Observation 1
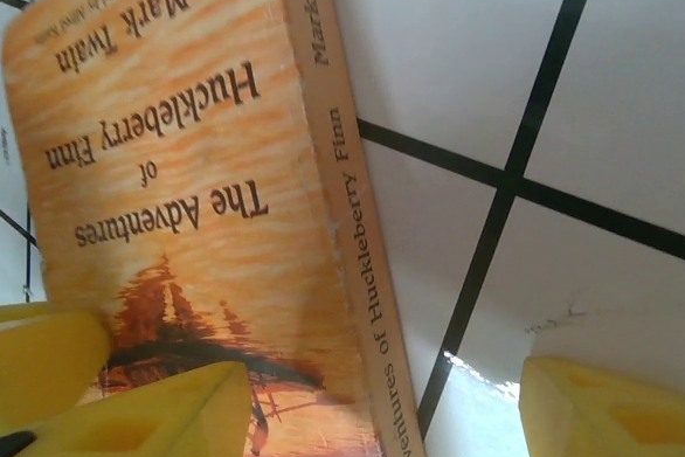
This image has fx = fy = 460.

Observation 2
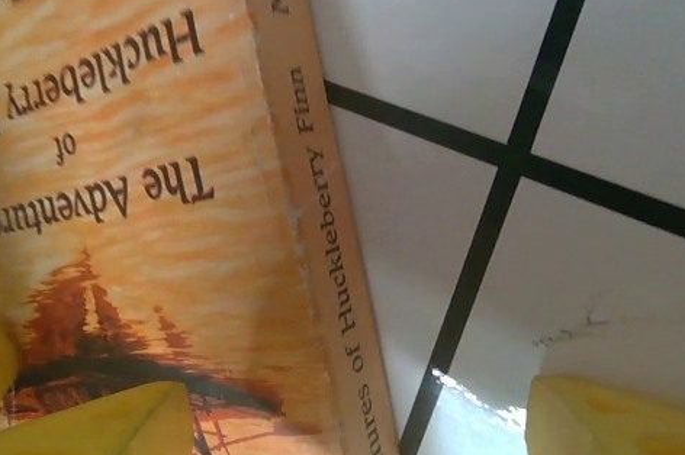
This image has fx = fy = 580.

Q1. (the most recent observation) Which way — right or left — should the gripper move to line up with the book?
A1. Left

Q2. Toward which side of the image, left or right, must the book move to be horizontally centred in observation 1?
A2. Right

